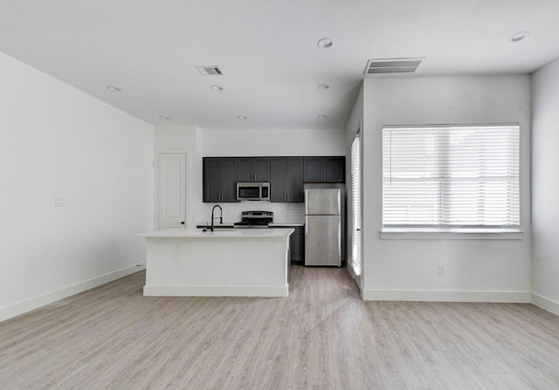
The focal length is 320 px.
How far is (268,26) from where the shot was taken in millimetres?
2852

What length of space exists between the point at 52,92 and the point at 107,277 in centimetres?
278

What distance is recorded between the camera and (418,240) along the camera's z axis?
157 inches

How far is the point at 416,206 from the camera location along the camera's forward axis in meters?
4.11

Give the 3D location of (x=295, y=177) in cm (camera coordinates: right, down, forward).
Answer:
(34, -37, 679)

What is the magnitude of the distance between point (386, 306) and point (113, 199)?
438 centimetres

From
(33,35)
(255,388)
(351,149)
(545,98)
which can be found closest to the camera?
(255,388)

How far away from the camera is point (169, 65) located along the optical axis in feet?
12.0

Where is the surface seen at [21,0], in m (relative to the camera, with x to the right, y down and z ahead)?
(-1.98, -1.49, 2.48)

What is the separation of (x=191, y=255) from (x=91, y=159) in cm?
211

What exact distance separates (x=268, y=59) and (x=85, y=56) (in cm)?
194

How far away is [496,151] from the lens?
4012 mm

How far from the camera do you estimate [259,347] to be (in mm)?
2727

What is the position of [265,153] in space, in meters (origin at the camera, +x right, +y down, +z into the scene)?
(-0.29, -0.89, 6.89)

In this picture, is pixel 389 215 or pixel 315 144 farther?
pixel 315 144

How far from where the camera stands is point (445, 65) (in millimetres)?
3664

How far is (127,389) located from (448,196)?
3.90 meters

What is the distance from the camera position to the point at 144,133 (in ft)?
20.4

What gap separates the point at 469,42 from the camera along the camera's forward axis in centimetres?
313

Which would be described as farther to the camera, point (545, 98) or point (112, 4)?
point (545, 98)

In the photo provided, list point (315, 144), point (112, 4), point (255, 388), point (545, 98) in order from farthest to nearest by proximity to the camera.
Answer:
point (315, 144) → point (545, 98) → point (112, 4) → point (255, 388)

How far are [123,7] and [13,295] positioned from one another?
3212 millimetres

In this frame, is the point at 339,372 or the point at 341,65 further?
the point at 341,65
